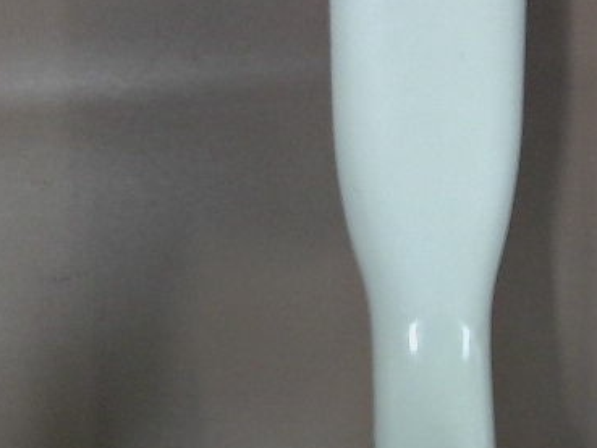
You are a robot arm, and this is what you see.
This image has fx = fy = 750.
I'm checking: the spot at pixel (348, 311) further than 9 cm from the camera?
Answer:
Yes.
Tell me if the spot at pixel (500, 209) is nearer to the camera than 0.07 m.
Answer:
No.
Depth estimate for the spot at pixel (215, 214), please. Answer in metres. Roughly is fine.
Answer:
Looks like 0.23 m.
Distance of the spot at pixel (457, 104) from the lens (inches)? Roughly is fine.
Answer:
That's 6 in.
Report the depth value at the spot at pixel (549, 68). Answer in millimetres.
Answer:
Its depth is about 218 mm.
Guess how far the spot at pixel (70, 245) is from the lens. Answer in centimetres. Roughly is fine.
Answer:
It's 23 cm away.
